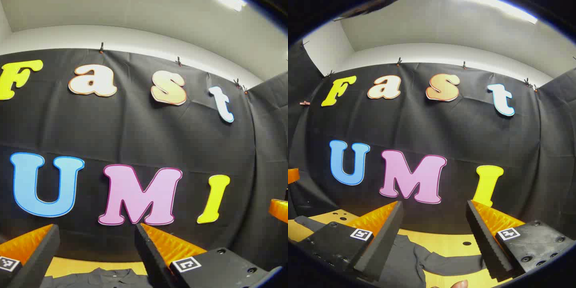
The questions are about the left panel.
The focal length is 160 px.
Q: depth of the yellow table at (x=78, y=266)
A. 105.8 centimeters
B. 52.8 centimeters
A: B. 52.8 centimeters
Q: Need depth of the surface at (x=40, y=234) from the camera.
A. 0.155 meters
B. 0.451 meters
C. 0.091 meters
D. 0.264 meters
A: C. 0.091 meters
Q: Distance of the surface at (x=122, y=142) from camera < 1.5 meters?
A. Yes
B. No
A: A. Yes
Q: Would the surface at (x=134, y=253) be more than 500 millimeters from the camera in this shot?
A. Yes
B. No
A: A. Yes
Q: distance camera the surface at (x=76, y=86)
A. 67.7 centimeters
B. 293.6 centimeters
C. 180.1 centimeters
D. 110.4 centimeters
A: A. 67.7 centimeters
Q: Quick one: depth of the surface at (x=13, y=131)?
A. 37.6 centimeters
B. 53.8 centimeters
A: B. 53.8 centimeters
